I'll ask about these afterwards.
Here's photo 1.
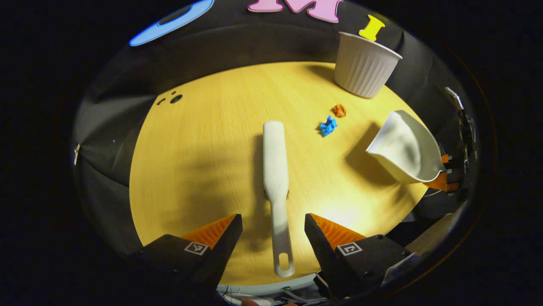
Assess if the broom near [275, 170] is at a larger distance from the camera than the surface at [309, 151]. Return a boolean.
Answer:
false
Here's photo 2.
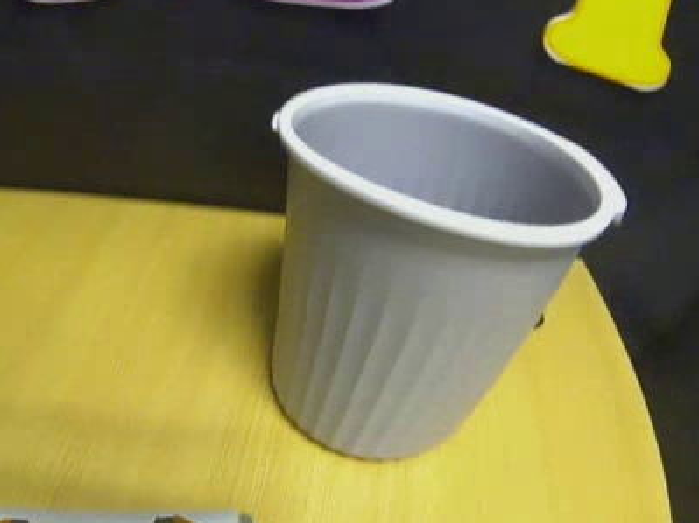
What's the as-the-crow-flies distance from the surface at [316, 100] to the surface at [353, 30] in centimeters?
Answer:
18.2 cm
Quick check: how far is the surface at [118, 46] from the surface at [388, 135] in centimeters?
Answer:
28.4 cm
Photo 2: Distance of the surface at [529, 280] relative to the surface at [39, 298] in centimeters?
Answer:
43.3 cm
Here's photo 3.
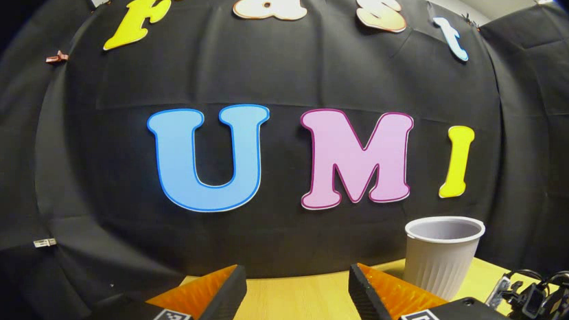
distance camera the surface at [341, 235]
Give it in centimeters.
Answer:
60.3 cm
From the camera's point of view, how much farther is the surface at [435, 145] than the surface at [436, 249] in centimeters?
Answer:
21.4 cm
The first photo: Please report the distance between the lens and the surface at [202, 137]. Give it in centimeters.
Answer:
25.4 cm
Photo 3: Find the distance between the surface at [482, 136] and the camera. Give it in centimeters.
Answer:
59.5 cm
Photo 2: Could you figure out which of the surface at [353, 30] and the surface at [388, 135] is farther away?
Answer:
the surface at [353, 30]
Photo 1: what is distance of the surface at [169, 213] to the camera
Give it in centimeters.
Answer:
17.8 cm
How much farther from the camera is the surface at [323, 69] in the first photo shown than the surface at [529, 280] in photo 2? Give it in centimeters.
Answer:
10.5 cm
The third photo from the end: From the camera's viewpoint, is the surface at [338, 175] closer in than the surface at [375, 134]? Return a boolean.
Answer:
true
